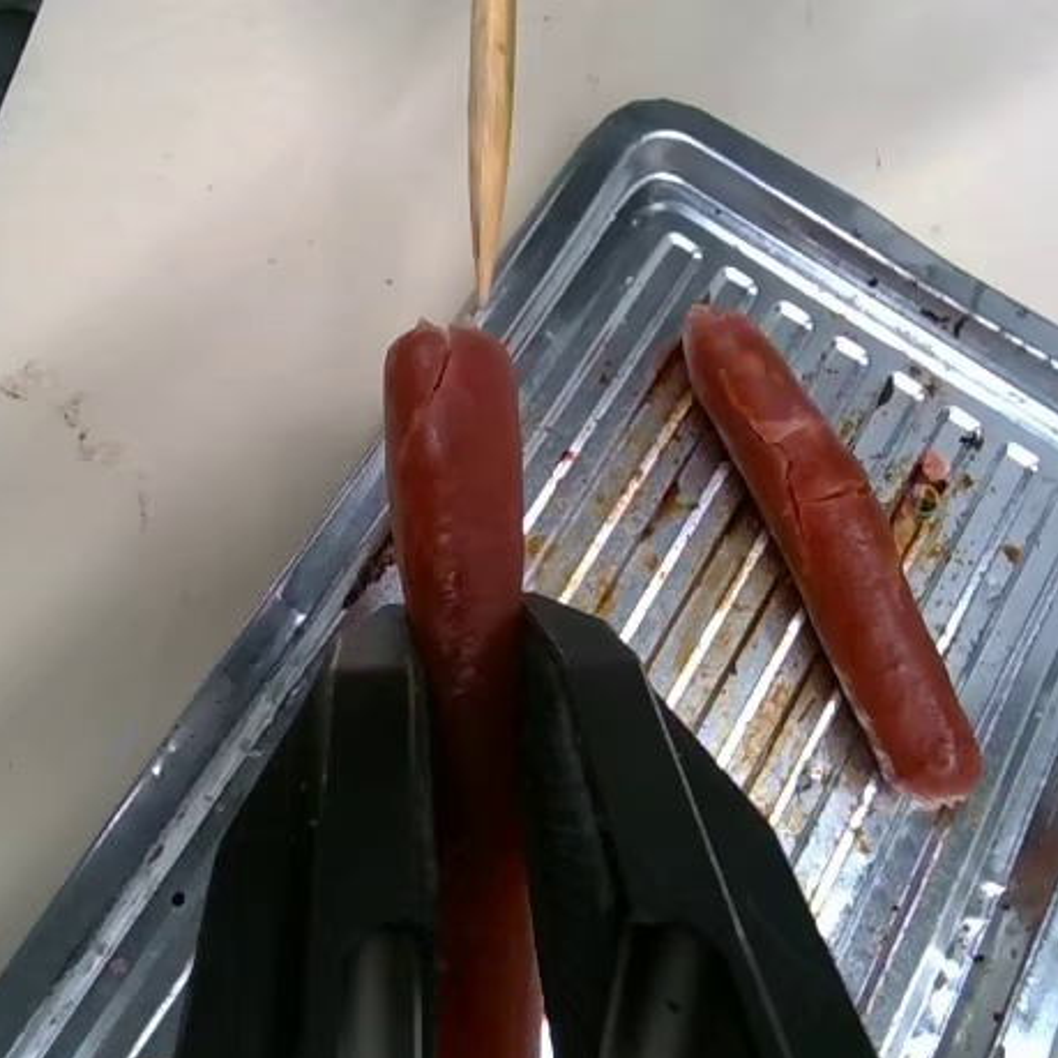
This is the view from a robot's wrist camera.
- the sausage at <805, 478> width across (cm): 1.8
